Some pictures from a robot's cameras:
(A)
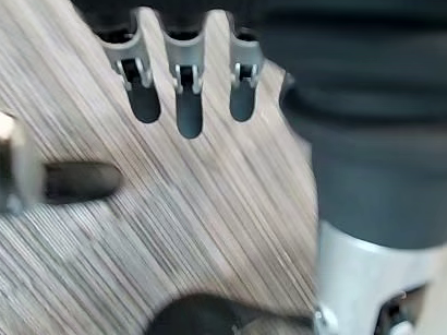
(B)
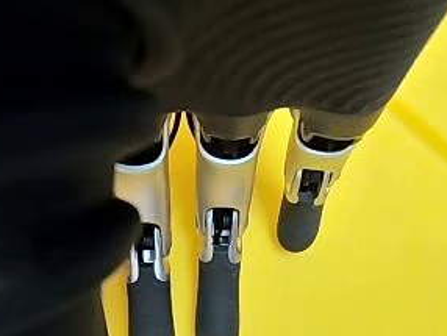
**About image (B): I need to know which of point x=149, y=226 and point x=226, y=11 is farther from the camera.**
point x=149, y=226

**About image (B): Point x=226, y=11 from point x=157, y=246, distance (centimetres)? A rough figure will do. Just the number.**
8

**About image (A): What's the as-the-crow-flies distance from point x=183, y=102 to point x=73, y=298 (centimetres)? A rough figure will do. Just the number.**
40

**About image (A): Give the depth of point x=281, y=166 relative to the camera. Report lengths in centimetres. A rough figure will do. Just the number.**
63

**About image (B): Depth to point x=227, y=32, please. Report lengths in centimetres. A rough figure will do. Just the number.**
7

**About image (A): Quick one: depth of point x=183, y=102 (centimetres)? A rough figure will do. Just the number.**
17

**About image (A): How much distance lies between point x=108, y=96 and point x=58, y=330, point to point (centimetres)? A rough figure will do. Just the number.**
34

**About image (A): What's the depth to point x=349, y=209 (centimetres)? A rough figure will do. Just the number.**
6

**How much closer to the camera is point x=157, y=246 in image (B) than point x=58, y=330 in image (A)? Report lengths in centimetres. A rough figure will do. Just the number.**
32

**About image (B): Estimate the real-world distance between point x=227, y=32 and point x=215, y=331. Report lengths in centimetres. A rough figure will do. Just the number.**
10

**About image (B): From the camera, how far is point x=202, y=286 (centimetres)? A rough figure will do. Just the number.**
14

